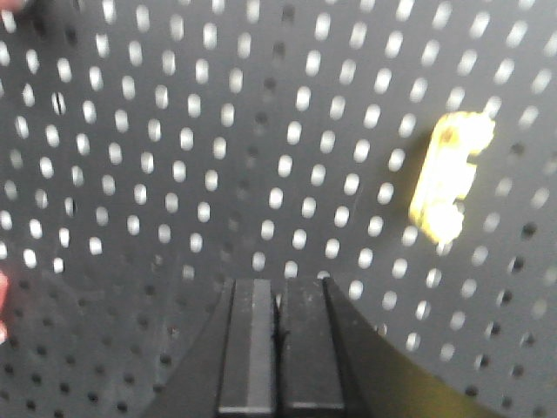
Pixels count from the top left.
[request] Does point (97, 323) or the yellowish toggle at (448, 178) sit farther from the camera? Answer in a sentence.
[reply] I'd go with point (97, 323).
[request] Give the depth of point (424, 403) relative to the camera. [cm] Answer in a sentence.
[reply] It's 6.4 centimeters away.
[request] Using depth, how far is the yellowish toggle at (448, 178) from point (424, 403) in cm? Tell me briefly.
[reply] About 14.0 centimeters apart.
